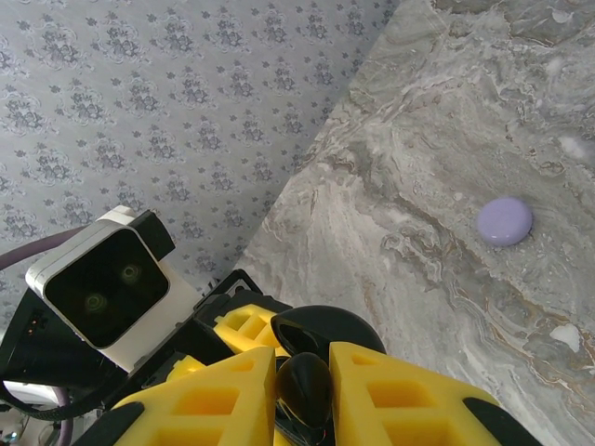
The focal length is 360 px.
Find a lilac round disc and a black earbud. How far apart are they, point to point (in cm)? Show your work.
Lilac round disc: at (505, 220), depth ≈ 34.6 cm
Black earbud: at (304, 381), depth ≈ 8.2 cm
Gap in the image plane ≈ 20.0 cm
Depth gap = 34.6 - 8.2 = 26.4 cm
Distance = sqrt(gap in the image plane^2 + depth gap^2) = sqrt(20.0^2 + 26.4^2) = 33.1 cm
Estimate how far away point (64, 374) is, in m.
0.21
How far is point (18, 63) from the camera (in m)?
0.52
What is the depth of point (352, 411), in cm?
6.1
